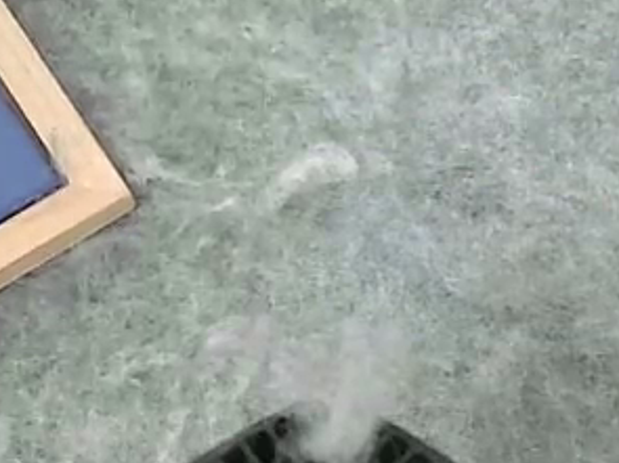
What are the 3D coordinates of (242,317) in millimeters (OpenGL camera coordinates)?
(-16, -20, -223)

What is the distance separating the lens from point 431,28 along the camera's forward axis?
24.8 centimetres

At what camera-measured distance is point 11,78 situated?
236 millimetres

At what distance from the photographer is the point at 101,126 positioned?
0.787 feet

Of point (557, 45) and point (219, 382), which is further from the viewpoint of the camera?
point (557, 45)

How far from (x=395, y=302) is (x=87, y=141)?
0.269ft

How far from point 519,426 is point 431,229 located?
0.052 meters

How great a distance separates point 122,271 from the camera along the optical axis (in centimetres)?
22.8

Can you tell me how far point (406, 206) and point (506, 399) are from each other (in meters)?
0.053

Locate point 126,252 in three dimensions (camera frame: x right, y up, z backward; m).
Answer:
(-0.043, -0.005, -0.229)

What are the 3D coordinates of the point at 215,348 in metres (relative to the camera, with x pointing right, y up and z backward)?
(-0.022, -0.027, -0.221)

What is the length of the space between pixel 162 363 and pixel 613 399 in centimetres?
10.5

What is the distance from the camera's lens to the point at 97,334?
0.733 ft

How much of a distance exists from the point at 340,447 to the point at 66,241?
4.73 inches

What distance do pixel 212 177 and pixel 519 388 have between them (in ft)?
0.295

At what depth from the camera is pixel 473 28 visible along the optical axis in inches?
9.76

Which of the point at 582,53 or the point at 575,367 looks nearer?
the point at 575,367

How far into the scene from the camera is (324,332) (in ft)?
0.728

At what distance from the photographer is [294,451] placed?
0.124 m

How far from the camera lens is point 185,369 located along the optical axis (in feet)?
0.721
